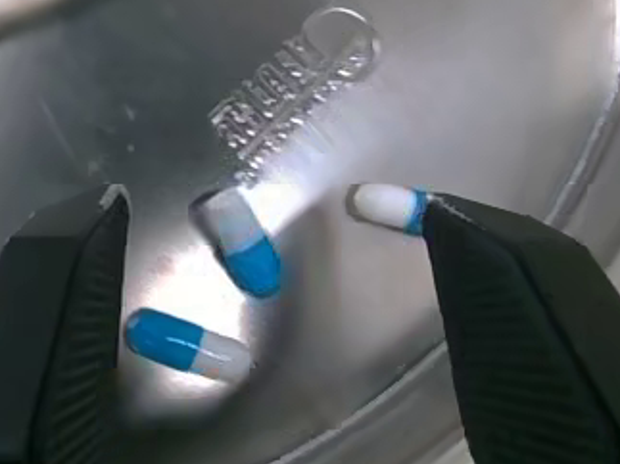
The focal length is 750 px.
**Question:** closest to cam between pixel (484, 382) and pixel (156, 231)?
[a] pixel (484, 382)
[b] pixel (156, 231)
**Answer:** [a] pixel (484, 382)

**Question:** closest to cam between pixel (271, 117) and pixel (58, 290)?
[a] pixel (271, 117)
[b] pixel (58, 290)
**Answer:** [b] pixel (58, 290)

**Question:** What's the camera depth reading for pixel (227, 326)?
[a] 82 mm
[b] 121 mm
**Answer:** [b] 121 mm

